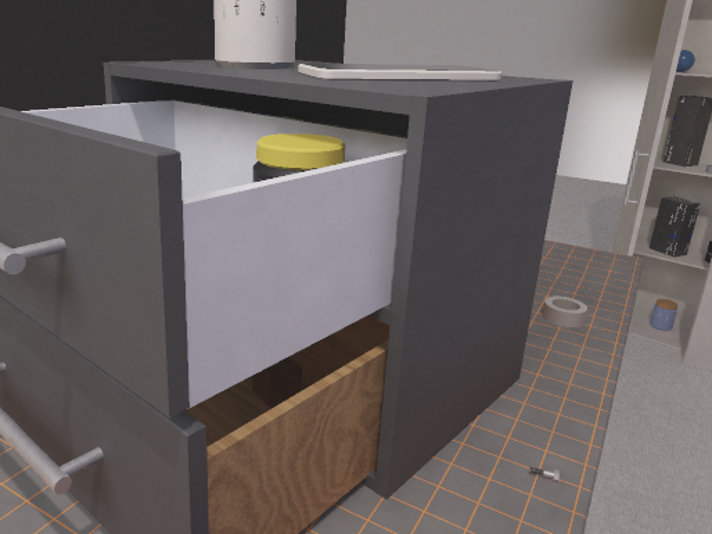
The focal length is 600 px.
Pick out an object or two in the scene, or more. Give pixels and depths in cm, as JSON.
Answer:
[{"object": "phone", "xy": [398, 74], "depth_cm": 46.4}, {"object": "cube", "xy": [277, 382], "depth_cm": 52.6}]

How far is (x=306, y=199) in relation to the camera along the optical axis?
0.321 metres

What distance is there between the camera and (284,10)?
529mm

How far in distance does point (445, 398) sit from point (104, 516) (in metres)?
0.268

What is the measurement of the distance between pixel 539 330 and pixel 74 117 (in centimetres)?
56.4

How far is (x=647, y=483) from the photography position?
152.4 cm

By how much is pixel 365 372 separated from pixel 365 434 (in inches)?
2.18

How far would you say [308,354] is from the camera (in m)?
0.582

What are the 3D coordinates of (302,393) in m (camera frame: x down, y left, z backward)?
(0.079, 0.034, -0.379)

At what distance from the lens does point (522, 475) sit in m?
0.505

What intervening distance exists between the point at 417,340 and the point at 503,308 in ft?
0.482

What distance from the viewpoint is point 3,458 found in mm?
460

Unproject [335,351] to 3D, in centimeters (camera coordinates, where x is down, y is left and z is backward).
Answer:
(7.7, 2.0, -55.8)

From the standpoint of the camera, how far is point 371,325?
523 millimetres

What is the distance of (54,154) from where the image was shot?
288 mm
